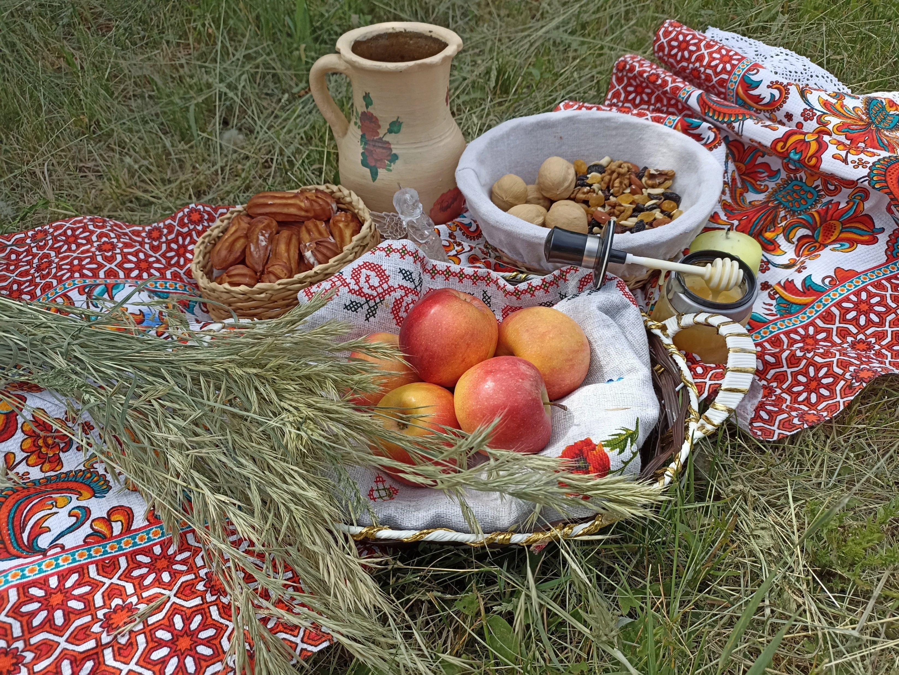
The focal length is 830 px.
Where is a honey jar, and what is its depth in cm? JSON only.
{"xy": [705, 301], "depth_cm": 64.9}
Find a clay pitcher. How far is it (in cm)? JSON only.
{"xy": [395, 115], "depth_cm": 76.3}
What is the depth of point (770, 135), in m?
0.78
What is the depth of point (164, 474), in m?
0.51
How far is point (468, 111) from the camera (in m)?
1.06
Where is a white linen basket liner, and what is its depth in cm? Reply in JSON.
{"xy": [587, 146], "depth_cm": 83.1}
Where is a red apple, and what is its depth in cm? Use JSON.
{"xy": [420, 419], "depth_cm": 52.9}
